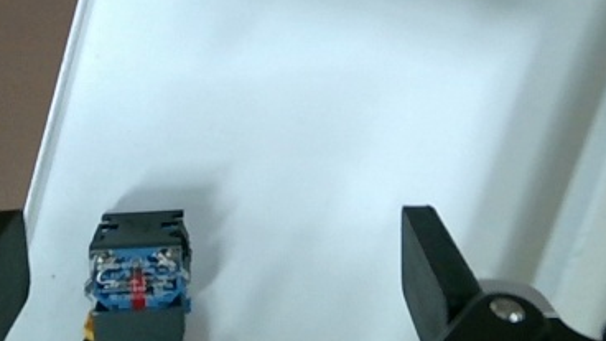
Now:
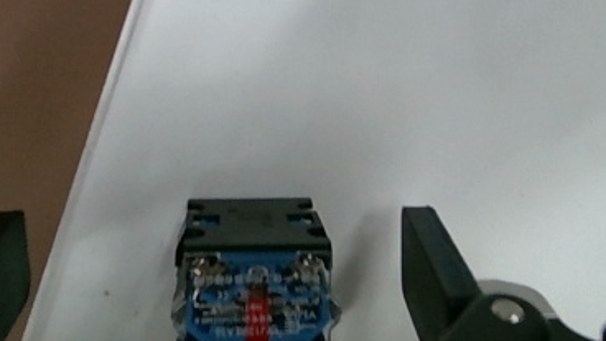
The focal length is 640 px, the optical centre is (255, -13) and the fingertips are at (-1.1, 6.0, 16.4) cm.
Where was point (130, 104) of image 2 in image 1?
[60, 153]
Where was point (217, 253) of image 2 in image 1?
[109, 250]
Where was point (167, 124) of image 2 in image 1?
[84, 165]
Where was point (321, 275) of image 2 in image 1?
[177, 261]
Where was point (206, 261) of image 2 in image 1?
[104, 254]
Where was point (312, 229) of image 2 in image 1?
[173, 232]
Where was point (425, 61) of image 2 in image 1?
[254, 118]
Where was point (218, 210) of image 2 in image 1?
[119, 220]
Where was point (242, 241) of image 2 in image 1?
[127, 241]
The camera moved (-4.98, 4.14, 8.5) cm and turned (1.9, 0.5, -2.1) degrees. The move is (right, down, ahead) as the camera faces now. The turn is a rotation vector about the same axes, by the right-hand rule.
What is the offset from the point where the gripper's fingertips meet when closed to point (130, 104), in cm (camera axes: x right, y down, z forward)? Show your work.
In image 1: (60, 153)
Lens distortion: small
Without the rotation = (60, 153) rotated by (-1.9, -0.5, 2.1) degrees = (46, 169)
Shift in x = 46 - 130 = -84 px
Pixels from centre = 46 - 255 = -209 px
Depth = (focal length · move right - pixels from centre · move ahead) / shift = (640 · (-4.98) - (-209) · 8.5) / (-84) = (-3187.2 - (-1776.5)) / (-84) = -1410.7 / (-84) = 16.8 cm
Right of the camera = (x - centre x) · depth / focal length = (130 - 255) · 16.8 / 640 = -3.3 cm
Down from the camera = (y - centre y) · depth / focal length = (104 - (-13)) · 16.8 / 640 = 3.1 cm
Offset = (right, down, depth) - fingertips = (-3.3, 3.1, 16.8) - (-1.1, 6.0, 16.4) = (-2.2, -2.9, 0.4) cm
Between the fingers? no
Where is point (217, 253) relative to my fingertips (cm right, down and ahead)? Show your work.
In image 1: (109, 250)
Lens distortion: small
Without the rotation = (109, 250) rotated by (-1.9, -0.5, 2.1) degrees = (91, 270)
Shift in x = 91 - 217 = -126 px
Pixels from centre = 91 - 255 = -164 px
Depth = (focal length · move right - pixels from centre · move ahead) / shift = (640 · (-4.98) - (-164) · 8.5) / (-126) = (-3187.2 - (-1394)) / (-126) = -1793.2 / (-126) = 14.2 cm
Right of the camera = (x - centre x) · depth / focal length = (217 - 255) · 14.2 / 640 = -0.8 cm
Down from the camera = (y - centre y) · depth / focal length = (253 - (-13)) · 14.2 / 640 = 5.9 cm
Offset = (right, down, depth) - fingertips = (-0.8, 5.9, 14.2) - (-1.1, 6.0, 16.4) = (0.3, -0.1, -2.2) cm
Between the fingers? yes
